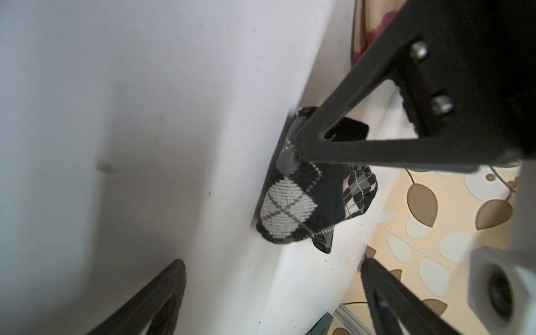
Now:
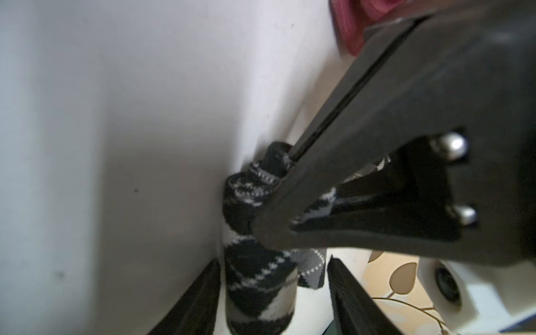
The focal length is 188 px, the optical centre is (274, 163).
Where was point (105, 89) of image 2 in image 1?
[254, 95]
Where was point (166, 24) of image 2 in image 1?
[280, 67]
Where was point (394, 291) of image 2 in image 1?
hidden
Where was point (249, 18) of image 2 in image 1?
[311, 63]
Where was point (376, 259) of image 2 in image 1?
hidden
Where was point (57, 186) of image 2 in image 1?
[227, 139]
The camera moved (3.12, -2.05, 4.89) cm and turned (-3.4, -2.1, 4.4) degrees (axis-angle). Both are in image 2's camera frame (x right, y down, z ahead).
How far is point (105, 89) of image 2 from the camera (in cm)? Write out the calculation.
In image 1: (254, 95)
Lens distortion: small
With the camera's turn undone = (254, 95) rotated by (3.4, 2.1, -4.4) degrees = (255, 84)
Shift in x = 255 - 105 = 150 px
Pixels from centre = 255 - 274 = -19 px
Depth = (focal length * move right - pixels from centre * move ahead) / shift = (188 * 3.12 - (-19) * 4.89) / 150 = (586.56 - (-92.91)) / 150 = 679.47 / 150 = 4.5 cm
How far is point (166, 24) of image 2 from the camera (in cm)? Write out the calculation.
In image 1: (280, 67)
Lens distortion: small, but non-square pixels can throw off triangulation
Estimated depth ~ 4.9 cm
